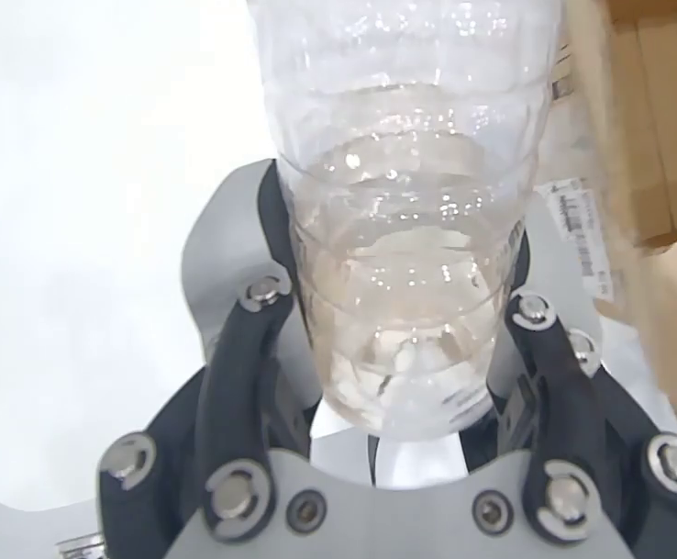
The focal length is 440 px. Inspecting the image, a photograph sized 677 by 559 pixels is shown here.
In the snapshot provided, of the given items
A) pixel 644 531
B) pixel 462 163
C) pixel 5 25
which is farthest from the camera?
pixel 5 25

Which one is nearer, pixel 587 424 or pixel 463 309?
pixel 587 424

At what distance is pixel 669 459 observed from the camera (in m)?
0.068

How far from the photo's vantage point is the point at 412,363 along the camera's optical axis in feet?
0.354

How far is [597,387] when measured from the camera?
8.2cm

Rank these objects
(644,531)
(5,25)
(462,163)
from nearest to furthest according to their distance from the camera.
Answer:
(644,531), (462,163), (5,25)

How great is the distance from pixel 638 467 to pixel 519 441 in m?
0.020

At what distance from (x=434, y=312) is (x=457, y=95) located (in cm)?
4.8

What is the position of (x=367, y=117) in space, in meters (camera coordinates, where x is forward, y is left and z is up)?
(0.081, -0.005, 0.031)

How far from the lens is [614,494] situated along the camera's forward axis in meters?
0.067

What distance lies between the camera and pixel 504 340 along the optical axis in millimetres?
89

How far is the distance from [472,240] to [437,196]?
13 millimetres

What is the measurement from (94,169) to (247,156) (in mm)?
120

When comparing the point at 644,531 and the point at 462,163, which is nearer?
the point at 644,531

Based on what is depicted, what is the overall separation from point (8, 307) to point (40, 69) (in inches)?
7.51

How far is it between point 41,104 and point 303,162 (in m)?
0.369

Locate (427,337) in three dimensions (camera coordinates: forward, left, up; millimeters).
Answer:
(103, -21, -13)

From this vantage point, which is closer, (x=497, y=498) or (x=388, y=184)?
(x=497, y=498)

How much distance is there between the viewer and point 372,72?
2.99 inches

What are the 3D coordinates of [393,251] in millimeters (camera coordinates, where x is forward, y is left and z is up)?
(94, -12, 6)

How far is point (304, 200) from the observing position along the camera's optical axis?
0.097 m

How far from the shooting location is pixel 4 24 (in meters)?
0.343

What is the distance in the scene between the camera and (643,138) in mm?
386
